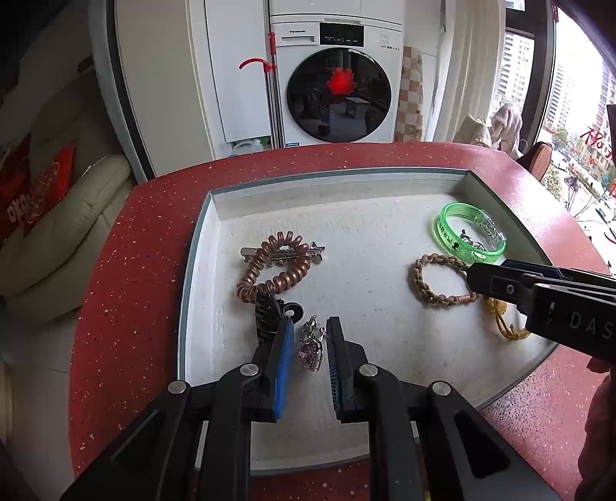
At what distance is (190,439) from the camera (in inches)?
2.01

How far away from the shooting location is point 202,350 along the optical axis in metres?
0.127

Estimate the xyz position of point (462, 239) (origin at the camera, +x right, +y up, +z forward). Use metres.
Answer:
(0.130, 0.021, 0.173)

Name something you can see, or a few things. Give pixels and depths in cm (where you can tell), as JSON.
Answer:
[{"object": "shallow white tray", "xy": [339, 185], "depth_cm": 21.6}, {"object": "purple heart brooch", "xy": [311, 349], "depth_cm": 12.7}, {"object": "copper coil hair tie", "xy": [270, 270]}, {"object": "silver star barrette", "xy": [316, 253], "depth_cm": 17.7}, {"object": "washing machine", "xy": [339, 81], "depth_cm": 82.5}, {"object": "cream sofa", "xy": [46, 231]}]

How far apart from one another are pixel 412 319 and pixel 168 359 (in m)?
0.173

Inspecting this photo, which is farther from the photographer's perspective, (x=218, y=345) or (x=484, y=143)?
(x=484, y=143)

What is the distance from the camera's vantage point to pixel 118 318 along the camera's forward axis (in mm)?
156

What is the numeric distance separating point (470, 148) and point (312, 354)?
1.582 ft

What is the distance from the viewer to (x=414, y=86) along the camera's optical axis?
0.899 metres

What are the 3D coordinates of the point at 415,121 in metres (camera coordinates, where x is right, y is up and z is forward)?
(0.574, 0.782, 1.046)

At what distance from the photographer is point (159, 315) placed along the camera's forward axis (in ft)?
0.522

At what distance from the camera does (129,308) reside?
0.163 m

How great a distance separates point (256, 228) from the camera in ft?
0.687

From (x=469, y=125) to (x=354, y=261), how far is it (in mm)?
867

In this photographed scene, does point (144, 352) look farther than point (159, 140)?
No

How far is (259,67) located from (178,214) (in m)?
0.935

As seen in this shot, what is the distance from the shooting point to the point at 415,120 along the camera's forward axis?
40.98 inches

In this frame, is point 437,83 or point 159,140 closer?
point 159,140
